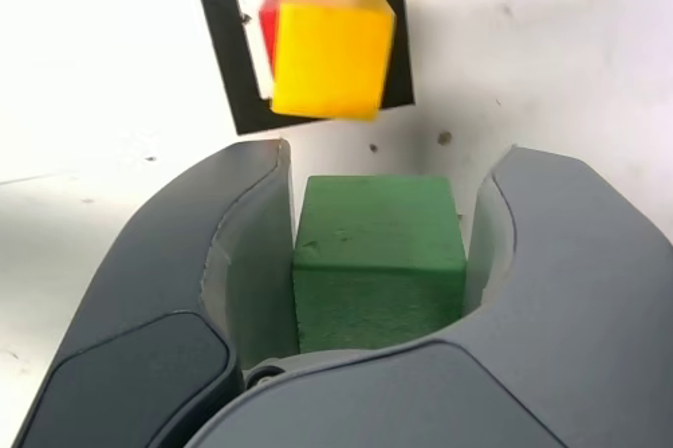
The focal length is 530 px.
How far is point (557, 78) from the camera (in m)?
0.27
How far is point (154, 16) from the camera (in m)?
0.26
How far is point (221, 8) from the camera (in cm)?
25.8
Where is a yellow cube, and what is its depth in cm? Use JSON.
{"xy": [335, 35], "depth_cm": 18.5}
